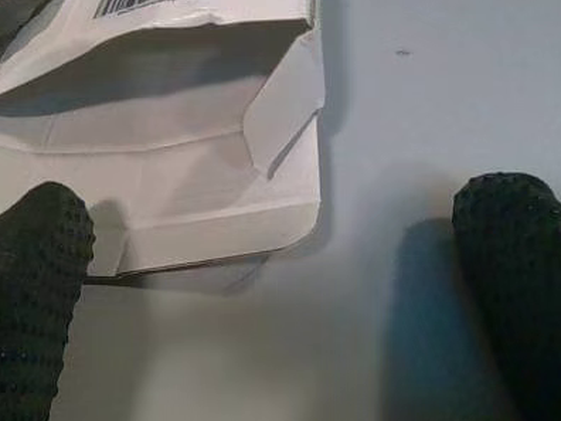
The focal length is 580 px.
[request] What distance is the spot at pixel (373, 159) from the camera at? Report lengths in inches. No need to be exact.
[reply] around 5 inches
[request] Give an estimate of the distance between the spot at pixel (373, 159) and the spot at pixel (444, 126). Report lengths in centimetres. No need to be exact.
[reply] around 2 centimetres
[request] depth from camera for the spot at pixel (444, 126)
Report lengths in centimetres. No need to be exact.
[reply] around 13 centimetres
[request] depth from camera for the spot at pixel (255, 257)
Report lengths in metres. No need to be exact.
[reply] around 0.11 metres
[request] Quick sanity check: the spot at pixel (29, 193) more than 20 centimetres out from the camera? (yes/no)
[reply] no
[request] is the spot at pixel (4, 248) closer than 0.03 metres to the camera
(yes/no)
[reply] no
